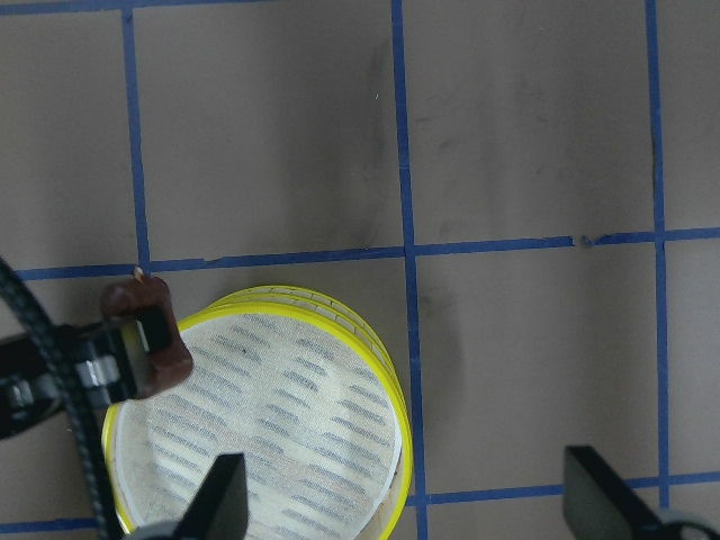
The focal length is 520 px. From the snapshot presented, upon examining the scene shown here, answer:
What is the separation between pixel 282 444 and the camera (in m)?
0.408

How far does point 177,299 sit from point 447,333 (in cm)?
25.3

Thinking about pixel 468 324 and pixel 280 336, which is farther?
pixel 468 324

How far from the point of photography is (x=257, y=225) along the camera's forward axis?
1.569 feet

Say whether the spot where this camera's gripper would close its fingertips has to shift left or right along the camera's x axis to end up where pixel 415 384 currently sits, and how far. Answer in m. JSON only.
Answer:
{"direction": "right", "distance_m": 0.035}

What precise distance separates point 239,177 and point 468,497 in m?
0.373

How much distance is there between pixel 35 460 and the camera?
484 millimetres

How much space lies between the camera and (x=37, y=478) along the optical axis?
1.593ft

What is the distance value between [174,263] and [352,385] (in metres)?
0.205

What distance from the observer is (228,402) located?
40.7 centimetres

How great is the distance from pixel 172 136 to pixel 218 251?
11.2 cm

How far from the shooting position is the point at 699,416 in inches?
19.78

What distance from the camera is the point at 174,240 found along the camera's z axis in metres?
0.477

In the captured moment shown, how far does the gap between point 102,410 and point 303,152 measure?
1.001 feet

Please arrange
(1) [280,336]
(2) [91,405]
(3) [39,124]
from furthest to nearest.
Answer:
1. (3) [39,124]
2. (1) [280,336]
3. (2) [91,405]

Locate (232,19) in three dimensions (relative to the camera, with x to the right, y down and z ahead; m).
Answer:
(-0.121, -0.222, 0.467)

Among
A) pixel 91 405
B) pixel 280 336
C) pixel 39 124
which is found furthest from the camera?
pixel 39 124

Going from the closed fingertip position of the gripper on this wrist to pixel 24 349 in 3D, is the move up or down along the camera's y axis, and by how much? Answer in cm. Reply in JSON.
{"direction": "up", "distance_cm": 2.6}

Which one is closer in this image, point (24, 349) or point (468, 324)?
point (24, 349)

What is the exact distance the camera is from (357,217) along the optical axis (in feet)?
1.576

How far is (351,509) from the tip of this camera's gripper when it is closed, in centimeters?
28.1

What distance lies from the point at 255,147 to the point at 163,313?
22.2 centimetres

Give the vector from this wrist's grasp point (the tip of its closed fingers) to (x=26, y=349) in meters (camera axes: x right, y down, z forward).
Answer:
(-0.150, -0.026, 0.052)

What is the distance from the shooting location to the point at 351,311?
1.530 ft

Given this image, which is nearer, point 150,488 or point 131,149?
point 150,488

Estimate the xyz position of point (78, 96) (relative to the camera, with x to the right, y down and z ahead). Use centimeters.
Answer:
(-26.0, -15.3, 46.6)

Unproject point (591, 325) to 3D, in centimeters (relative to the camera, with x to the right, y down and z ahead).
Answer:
(21.3, 5.6, 49.4)
